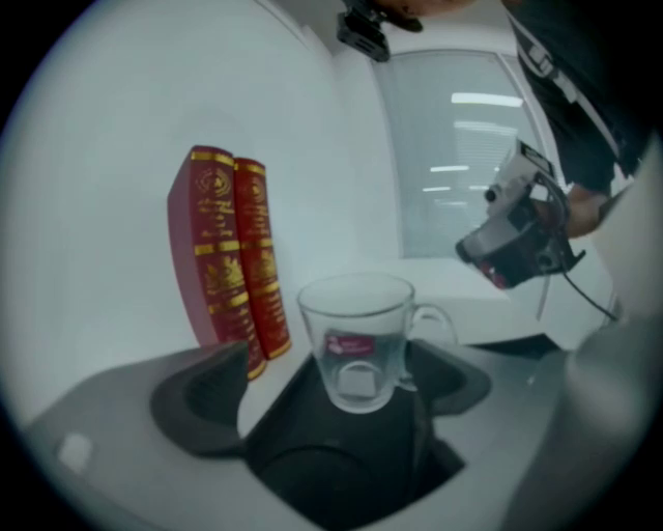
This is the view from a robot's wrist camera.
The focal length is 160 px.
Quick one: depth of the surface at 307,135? 20.3 in.
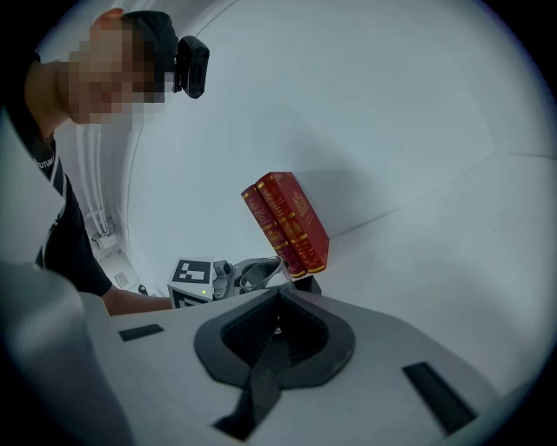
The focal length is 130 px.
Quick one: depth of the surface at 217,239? 26.1 in.
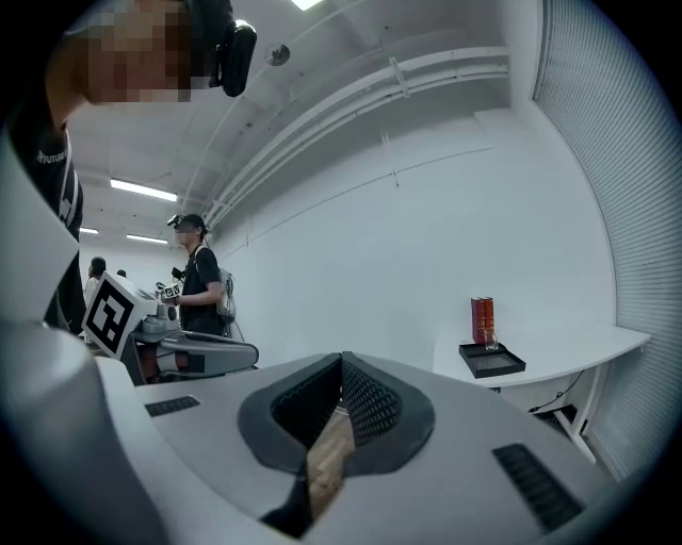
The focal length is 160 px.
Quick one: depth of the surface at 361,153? 55.8 in.
